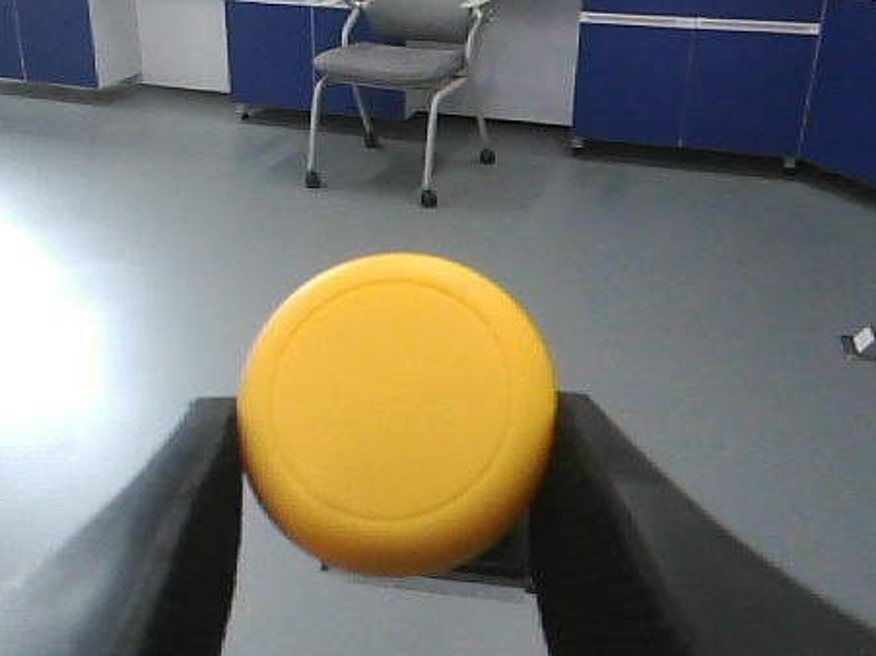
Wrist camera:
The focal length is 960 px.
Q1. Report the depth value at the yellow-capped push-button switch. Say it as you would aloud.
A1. eleven centimetres

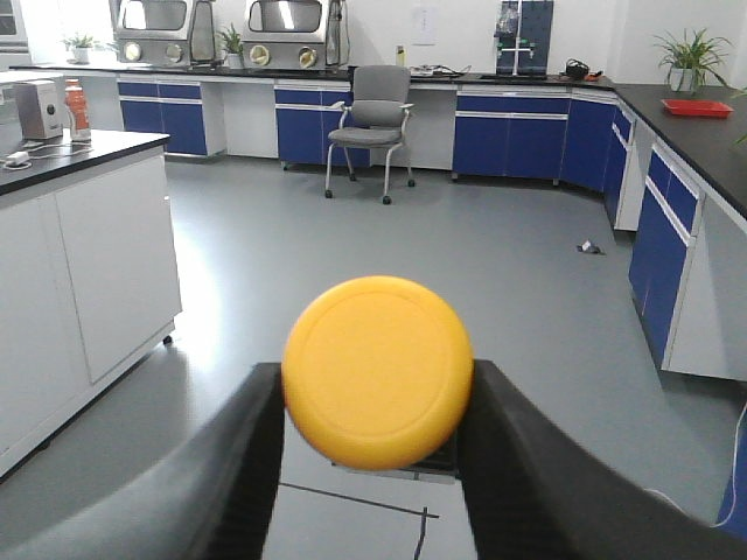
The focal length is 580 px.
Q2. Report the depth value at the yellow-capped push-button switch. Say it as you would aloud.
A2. eleven centimetres

